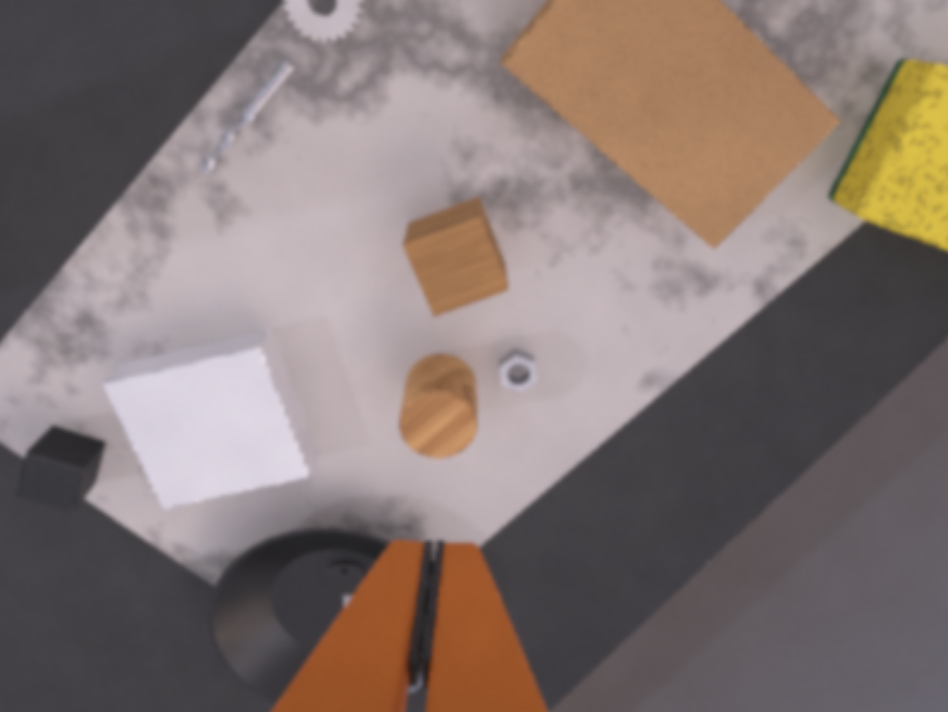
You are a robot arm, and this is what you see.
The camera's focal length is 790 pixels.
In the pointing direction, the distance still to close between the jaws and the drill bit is 26.2 cm.
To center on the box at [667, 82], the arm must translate right.
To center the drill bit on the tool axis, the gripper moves 10.9 cm to the left and 3.4 cm up.
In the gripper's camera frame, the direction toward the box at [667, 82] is up.
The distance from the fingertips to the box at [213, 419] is 29.9 cm.
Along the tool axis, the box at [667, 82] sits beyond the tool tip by 24.4 cm.
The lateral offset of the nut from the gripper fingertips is 2.0 cm to the right.
